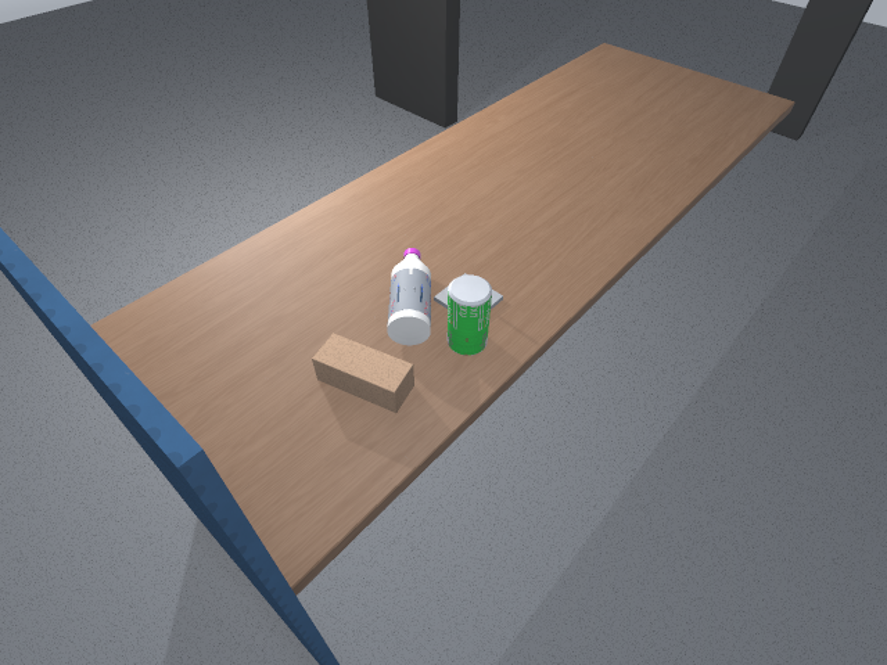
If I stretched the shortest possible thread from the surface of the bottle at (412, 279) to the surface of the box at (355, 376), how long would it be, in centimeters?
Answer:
~5.3 centimeters.
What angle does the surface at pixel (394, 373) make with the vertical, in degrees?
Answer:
~90 deg.
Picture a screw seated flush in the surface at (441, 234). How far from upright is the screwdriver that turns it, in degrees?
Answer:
~0 deg.
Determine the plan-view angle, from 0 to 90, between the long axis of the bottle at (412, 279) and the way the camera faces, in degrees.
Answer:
~1 deg.
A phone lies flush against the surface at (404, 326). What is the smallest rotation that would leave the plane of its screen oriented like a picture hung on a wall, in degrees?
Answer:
~0 deg.
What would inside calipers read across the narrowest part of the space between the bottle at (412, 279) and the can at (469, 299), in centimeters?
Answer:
~2.7 centimeters.
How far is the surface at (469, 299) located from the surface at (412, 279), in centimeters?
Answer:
~14.4 centimeters.
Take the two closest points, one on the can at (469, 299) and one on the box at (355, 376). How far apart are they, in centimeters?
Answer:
~9.0 centimeters.
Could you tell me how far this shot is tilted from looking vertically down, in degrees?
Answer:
~42 deg.
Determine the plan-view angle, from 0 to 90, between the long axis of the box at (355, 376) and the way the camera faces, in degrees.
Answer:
~64 deg.
